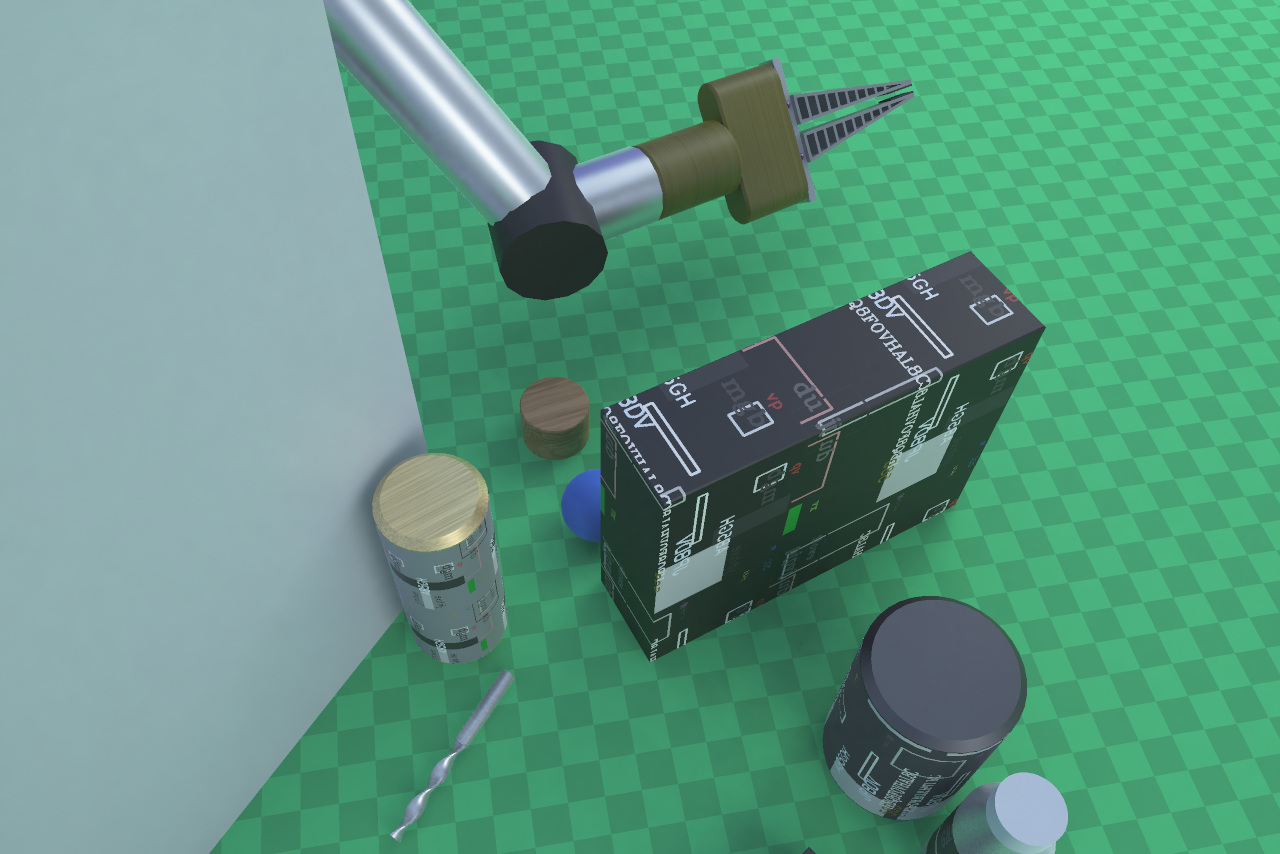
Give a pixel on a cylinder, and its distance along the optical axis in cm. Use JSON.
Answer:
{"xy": [555, 418], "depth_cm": 65.2}

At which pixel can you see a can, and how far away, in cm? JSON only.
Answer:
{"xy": [922, 706], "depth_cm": 47.3}

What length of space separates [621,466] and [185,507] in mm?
186

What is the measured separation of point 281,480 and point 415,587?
3.96 inches

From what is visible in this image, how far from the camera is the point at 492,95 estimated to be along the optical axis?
87.1 cm

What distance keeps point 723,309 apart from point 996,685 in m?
0.345

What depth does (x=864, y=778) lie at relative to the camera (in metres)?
0.526

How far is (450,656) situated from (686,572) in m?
0.144

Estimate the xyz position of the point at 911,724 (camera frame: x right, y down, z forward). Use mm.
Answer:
(116, 127, 468)

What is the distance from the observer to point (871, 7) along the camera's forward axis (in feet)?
3.130

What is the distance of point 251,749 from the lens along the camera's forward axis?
1.722 ft

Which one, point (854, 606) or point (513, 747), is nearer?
point (513, 747)

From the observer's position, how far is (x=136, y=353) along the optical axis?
34.0cm

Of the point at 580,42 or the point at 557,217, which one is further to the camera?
the point at 580,42

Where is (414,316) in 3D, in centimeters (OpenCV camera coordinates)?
(-15.2, -7.4, 73.6)

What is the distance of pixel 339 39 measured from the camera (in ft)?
1.818

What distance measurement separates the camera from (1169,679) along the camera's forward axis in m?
0.601

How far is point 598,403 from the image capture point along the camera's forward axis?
2.290 ft

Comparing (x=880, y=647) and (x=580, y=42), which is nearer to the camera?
(x=880, y=647)
